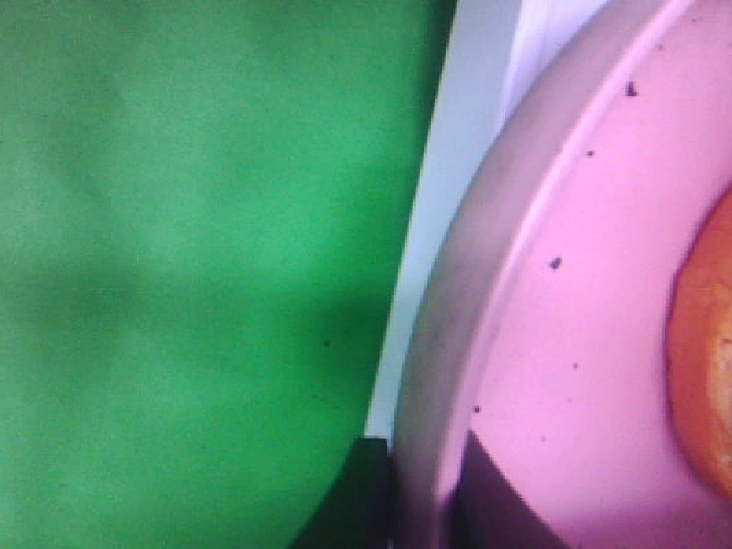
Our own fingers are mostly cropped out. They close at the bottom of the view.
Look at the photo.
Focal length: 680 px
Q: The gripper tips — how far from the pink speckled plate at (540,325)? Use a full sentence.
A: The straight-line distance between the gripper tips and the pink speckled plate at (540,325) is 4.1 cm.
